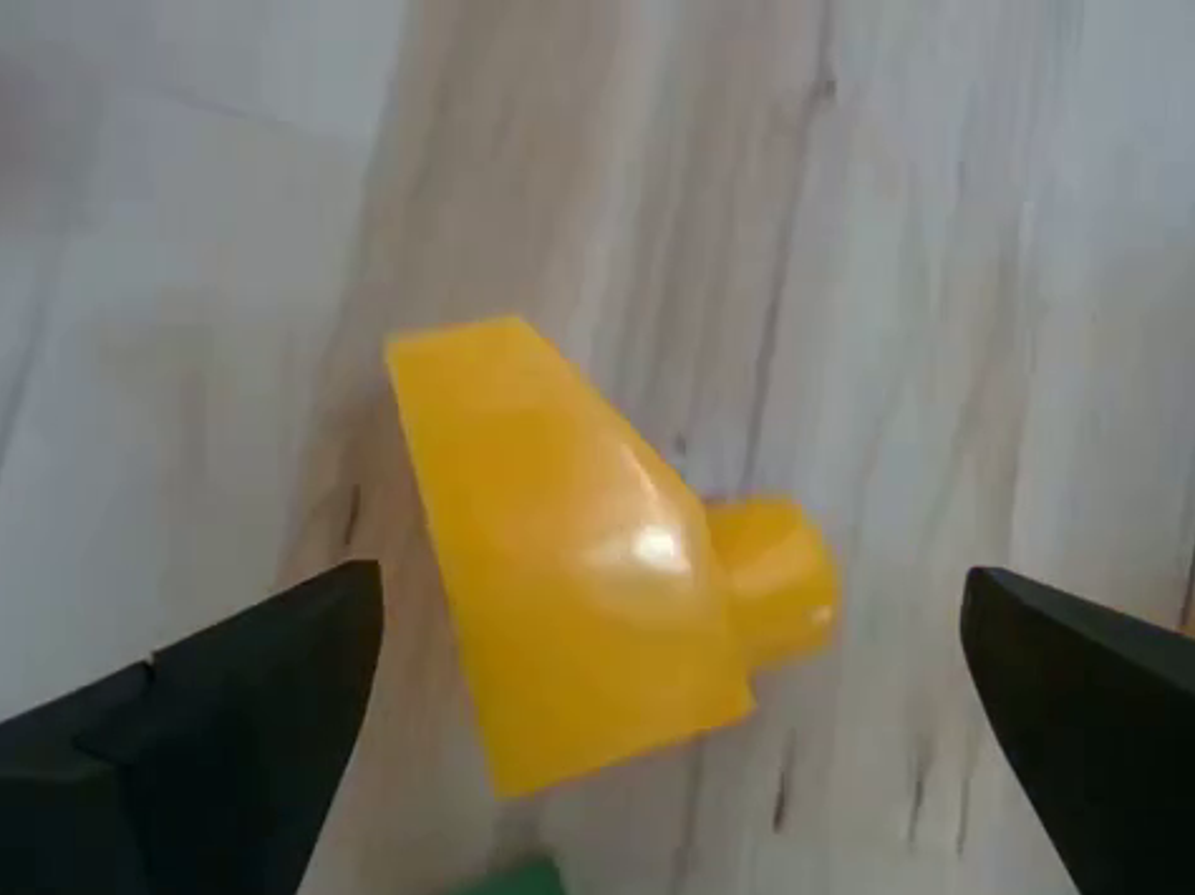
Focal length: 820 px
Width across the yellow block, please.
1.4 inches.

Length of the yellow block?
2.4 inches.

